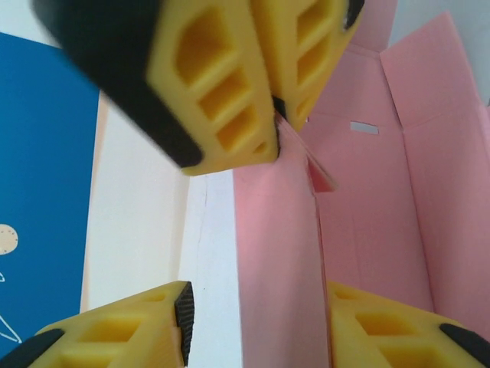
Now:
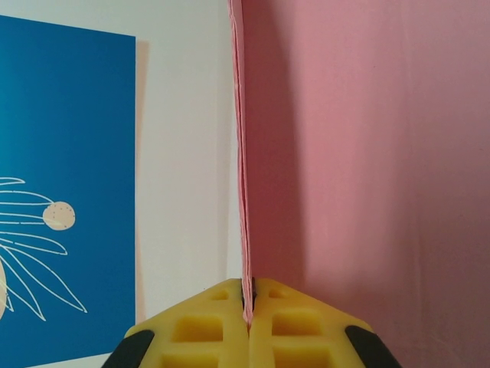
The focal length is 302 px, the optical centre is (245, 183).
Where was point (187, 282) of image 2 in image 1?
hidden
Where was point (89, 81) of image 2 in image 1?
[48, 100]
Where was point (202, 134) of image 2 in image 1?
[162, 161]
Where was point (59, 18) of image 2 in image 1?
[18, 30]
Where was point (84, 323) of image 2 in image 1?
hidden
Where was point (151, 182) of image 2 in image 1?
[106, 207]
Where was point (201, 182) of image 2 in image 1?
[157, 208]
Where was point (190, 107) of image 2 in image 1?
hidden
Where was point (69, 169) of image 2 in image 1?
[16, 189]
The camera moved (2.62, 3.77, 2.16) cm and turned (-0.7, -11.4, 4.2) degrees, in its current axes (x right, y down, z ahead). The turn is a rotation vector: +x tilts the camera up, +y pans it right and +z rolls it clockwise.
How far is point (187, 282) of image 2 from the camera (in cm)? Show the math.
In image 1: hidden, so can't triangulate
Depth ≈ 43.0 cm
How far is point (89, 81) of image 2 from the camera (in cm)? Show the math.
In image 1: (48, 100)
Lens distortion: small
Without the rotation = (48, 100) rotated by (0.7, 11.4, -4.2) degrees = (119, 116)
Shift in y = 116 - 81 = 35 px
Pixels from centre = 116 - 183 = -67 px
Depth = (focal length × move down - pixels from centre × move ahead) / shift = (302 × 3.77 - (-67) × 2.16) / 35 = (1138.54 - (-144.72)) / 35 = 1283.26 / 35 = 36.7 cm
